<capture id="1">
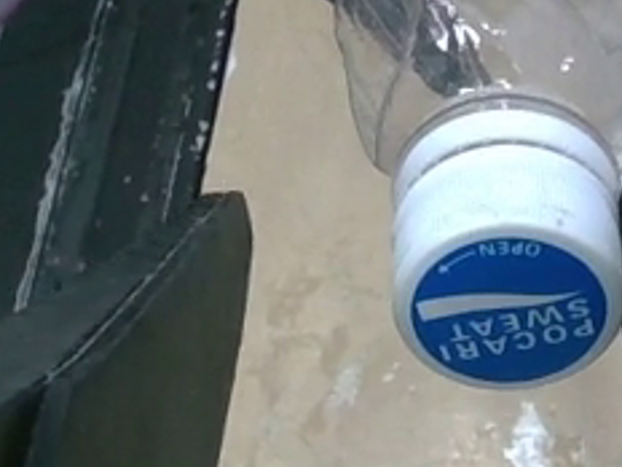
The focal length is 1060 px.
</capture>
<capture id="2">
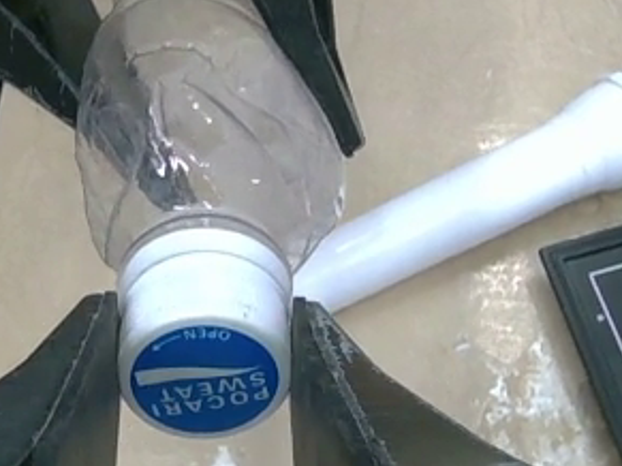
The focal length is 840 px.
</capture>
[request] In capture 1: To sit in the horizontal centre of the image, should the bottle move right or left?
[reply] left
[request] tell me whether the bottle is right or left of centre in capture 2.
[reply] left
